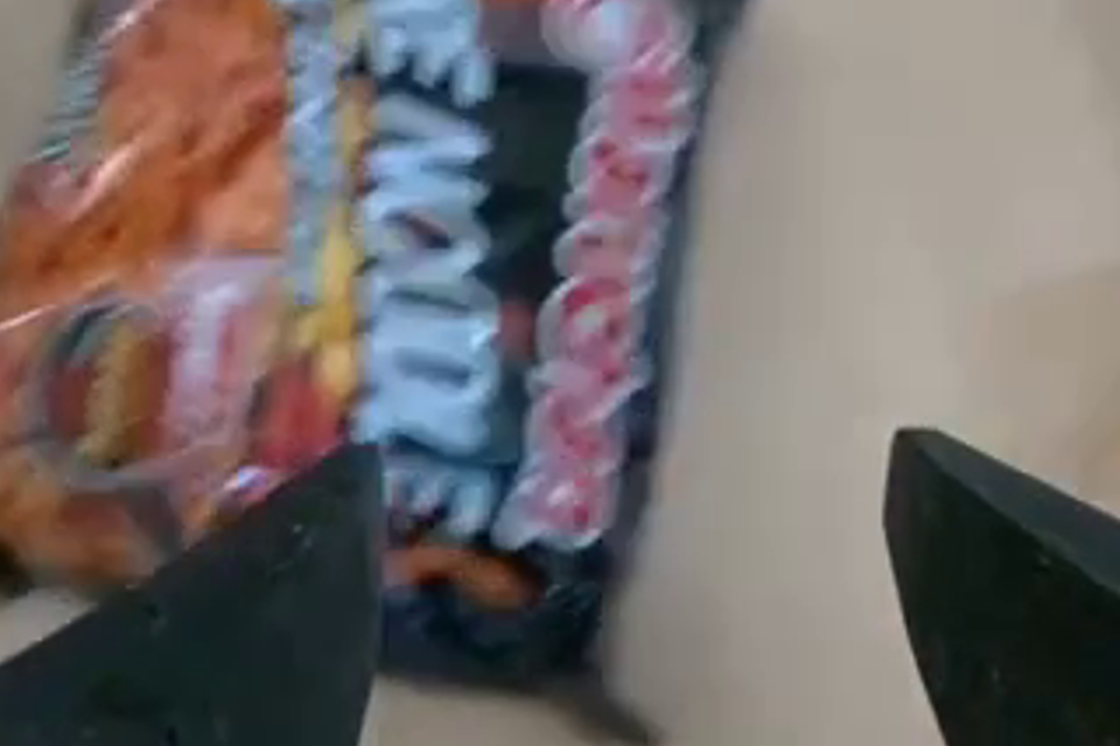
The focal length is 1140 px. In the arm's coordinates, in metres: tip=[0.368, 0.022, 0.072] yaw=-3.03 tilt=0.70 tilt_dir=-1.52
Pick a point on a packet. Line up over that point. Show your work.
Packet: at (344, 246)
Spot straight below the gripper: (560, 580)
Error right in the picture ≈ -0.032 m
Error up in the picture ≈ 0.046 m
Picture right, in the arm's axes = (cos(yaw), sin(yaw)) = (cos(-3.03), sin(-3.03)) = (-0.994, -0.111)
Picture up, in the arm's axes = (-sin(yaw), cos(yaw)) = (0.111, -0.994)
Move = error right × picture right + error up × picture up = -0.032 × (-0.994, -0.111) + 0.046 × (0.111, -0.994) = (0.037, -0.042) m
Goal = tip + move = (0.368, 0.022) + (0.037, -0.042) = (0.405, -0.020) m
Distance to move = √(0.037² + (-0.042)²) = 0.056 m
Lined up before the move (within 0.02 m)? 0.056 ≥ 0.02, so no
